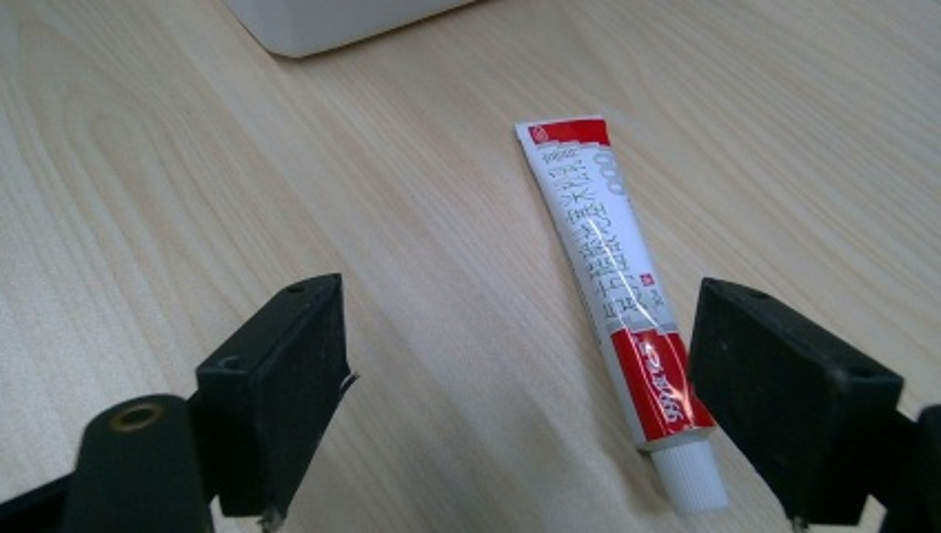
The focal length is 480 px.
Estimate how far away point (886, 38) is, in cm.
26.2
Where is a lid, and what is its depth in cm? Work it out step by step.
Pixel: (686, 469)
Edges: (665, 487), (718, 469)
Size in pixels = sqrt((718 - 665)**2 + (487 - 469)**2) = 56 px
Real size ~ 1.4 cm
Distance from the camera = focal length * real size / size in pixels = 480 * 1.4 / 56 = 12.0 cm
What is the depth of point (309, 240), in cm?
15.0
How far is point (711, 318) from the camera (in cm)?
8.8
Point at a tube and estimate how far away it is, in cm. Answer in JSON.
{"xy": [567, 145], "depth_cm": 17.2}
